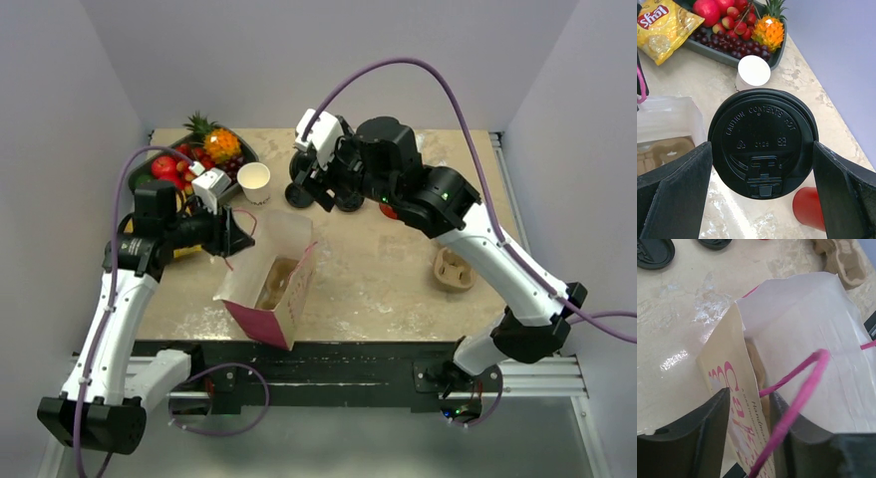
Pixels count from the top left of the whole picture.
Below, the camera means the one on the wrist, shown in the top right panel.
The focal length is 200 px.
The round black lid located at (x=763, y=132) and the white paper cup located at (x=754, y=71) differ in depth, and the closer of them is the round black lid.
The z-distance from the camera to the yellow snack packet located at (x=663, y=27) is 49.8 cm.
Along the camera's viewing axis, the red cup located at (x=810, y=209) is 47.0 cm out.
As for the spot at pixel (x=658, y=19) and the spot at pixel (x=733, y=34), the farther away is the spot at pixel (x=733, y=34).
As far as I can tell, the brown cup carrier located at (x=646, y=154) is 47.7 cm from the camera.
In the comparison between the fruit tray located at (x=778, y=55) and the spot at pixel (x=752, y=158), the closer to the camera is the spot at pixel (x=752, y=158).
Between the spot at pixel (x=835, y=13) and the spot at pixel (x=815, y=141), the one lying at greater depth is the spot at pixel (x=835, y=13).
As far as I can tell, the spot at pixel (x=708, y=16) is 58.3 cm from the camera.
